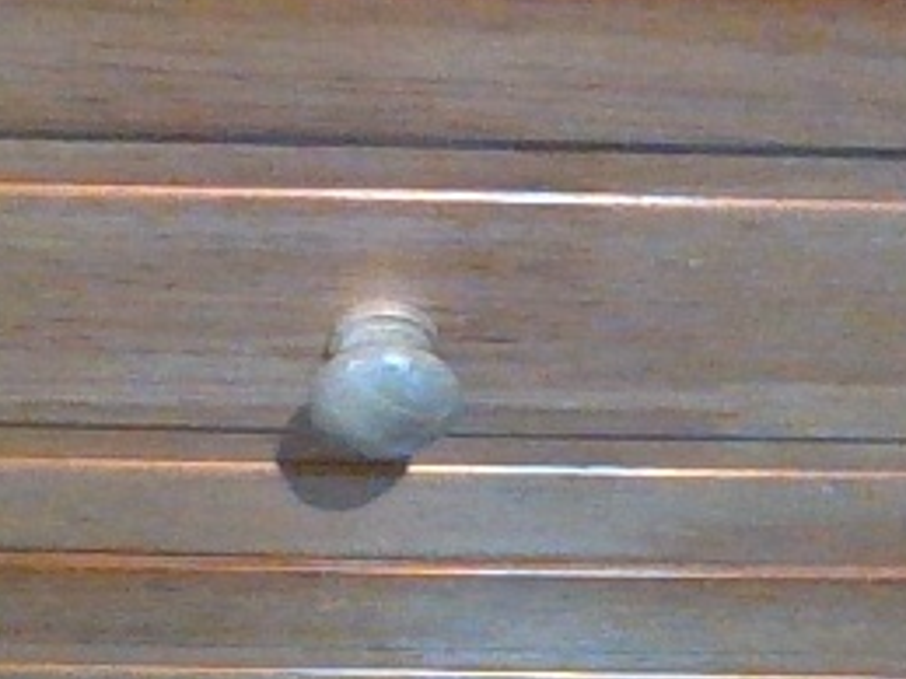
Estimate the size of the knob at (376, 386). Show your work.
Physical span ≈ 2.6 cm
Endpoints: (344, 316), (409, 456)
Span in the image = √((409 - 344)² + (456 - 316)²) = 154 px
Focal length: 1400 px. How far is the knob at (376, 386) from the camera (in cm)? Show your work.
Distance = focal length × physical span / span in the image = 1400 × 2.6 / 154 = 23.6 cm
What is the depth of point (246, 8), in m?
0.194
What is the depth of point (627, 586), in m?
0.286
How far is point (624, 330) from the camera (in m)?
0.238
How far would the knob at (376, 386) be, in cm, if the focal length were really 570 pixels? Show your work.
Distance = focal length × physical span / span in the image = 570 × 2.6 / 154 = 9.6 cm
